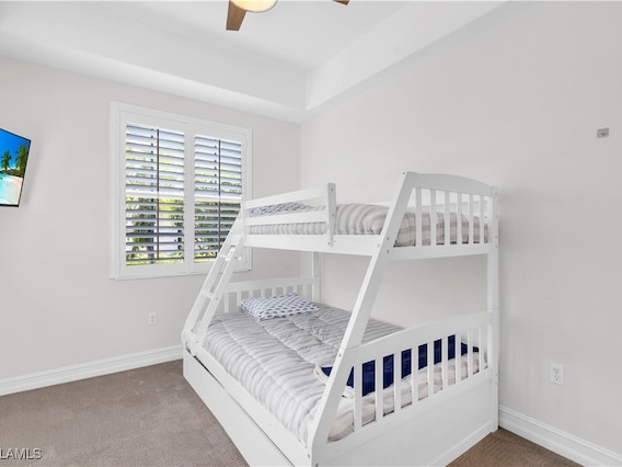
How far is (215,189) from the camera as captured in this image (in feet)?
11.1

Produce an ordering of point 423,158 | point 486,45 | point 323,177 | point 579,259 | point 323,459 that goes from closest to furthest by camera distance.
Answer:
point 323,459 → point 579,259 → point 486,45 → point 423,158 → point 323,177

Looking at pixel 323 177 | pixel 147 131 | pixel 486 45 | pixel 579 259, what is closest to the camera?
pixel 579 259

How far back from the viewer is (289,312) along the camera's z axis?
2.90m

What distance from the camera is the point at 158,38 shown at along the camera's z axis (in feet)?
8.83

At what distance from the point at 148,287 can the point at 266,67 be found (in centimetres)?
226

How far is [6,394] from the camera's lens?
2.52 m

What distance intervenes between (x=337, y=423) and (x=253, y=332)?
1.18m

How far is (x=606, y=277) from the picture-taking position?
65.8 inches

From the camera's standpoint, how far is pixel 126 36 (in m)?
2.57

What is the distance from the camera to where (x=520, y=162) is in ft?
6.54

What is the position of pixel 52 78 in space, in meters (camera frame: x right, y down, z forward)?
(-1.96, -1.17, 2.67)

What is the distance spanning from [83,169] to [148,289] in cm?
111

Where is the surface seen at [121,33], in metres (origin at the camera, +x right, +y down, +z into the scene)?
(-1.38, -1.45, 2.55)

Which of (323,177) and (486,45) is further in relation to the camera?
(323,177)

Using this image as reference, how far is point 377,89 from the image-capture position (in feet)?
9.65

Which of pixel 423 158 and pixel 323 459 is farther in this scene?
pixel 423 158

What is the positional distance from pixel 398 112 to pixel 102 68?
7.56 feet

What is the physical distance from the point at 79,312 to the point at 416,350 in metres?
2.61

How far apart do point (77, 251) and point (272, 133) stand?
6.97ft

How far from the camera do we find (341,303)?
3329mm

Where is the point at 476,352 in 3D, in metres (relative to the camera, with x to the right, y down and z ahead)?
(1.00, 0.72, 2.08)

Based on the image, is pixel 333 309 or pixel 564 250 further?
pixel 333 309
